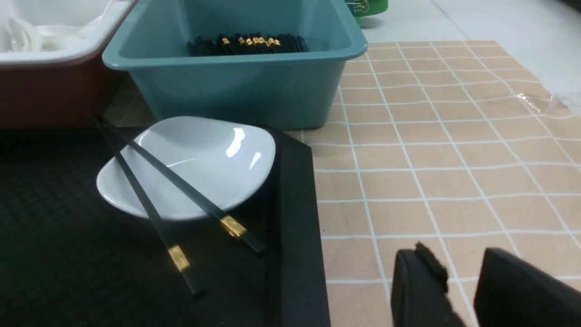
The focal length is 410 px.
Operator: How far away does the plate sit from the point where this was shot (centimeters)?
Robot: 36.6 cm
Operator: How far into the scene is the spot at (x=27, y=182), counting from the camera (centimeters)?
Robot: 34.9 cm
